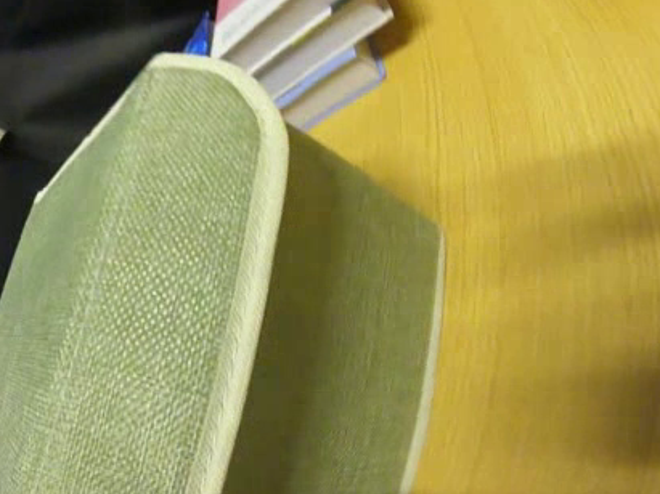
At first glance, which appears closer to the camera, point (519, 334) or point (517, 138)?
point (519, 334)

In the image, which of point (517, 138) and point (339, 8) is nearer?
point (517, 138)

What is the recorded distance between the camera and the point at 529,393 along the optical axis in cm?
20.7

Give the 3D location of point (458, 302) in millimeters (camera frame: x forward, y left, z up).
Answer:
(258, -65, -28)

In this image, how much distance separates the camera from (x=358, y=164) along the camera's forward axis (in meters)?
0.366

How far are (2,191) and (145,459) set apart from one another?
3.323ft

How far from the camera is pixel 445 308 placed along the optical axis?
0.263m

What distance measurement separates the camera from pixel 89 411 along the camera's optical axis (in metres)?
0.120

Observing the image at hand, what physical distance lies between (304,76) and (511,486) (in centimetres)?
32.8

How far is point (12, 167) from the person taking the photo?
3.092 ft

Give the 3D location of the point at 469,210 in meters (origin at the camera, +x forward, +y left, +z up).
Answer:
(0.278, -0.077, 0.024)

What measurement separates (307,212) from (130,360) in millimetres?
98

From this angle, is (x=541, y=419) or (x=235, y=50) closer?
(x=541, y=419)

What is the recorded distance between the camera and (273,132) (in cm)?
17.2

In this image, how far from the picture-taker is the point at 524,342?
8.69 inches

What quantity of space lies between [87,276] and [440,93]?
274 millimetres

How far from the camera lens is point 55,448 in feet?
0.370

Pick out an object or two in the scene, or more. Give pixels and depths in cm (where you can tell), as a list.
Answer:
- green fabric storage box (180, 376): 13.2 cm
- wooden table (566, 231)
